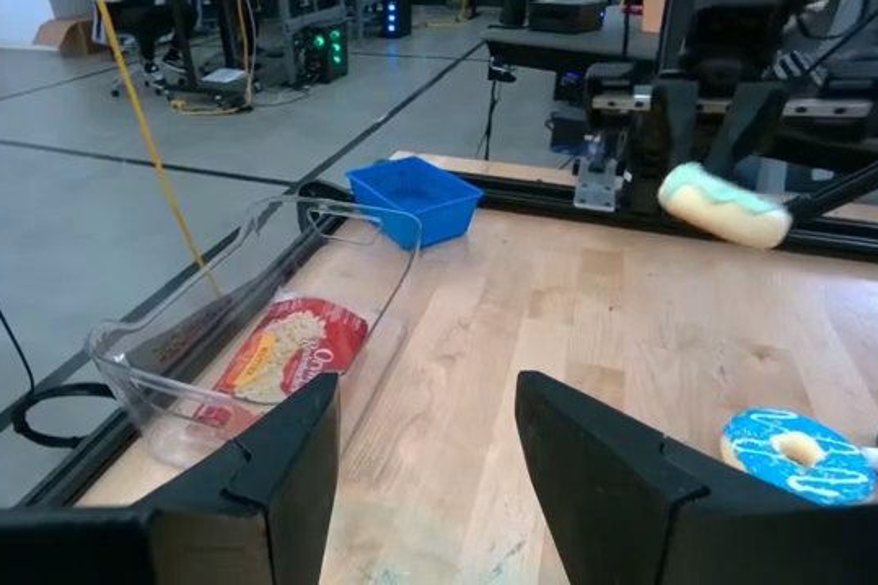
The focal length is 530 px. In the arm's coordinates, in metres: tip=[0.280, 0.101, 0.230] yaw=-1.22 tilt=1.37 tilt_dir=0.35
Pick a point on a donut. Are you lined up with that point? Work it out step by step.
Donut: pixel (790, 452)
Where the gripper would land if lowered straight down: below the image
Error right in the image ≈ 0.262 m
Error up in the image ≈ 0.160 m
Image right, in the arm's axes = (cos(yaw), sin(yaw)) = (cos(-1.22), sin(-1.22)) = (0.344, -0.939)
Image up, in the arm's axes = (-sin(yaw), cos(yaw)) = (0.939, 0.344)
Move = error right × image right + error up × image up = 0.262 × (0.344, -0.939) + 0.160 × (0.939, 0.344) = (0.240, -0.191) m
Goal = tip + move = (0.280, 0.101) + (0.240, -0.191) = (0.520, -0.090) m
Length of the move = √(0.240² + (-0.191)²) = 0.307 m
Lined up (within 0.02 m)? 0.307 ≥ 0.02, so no
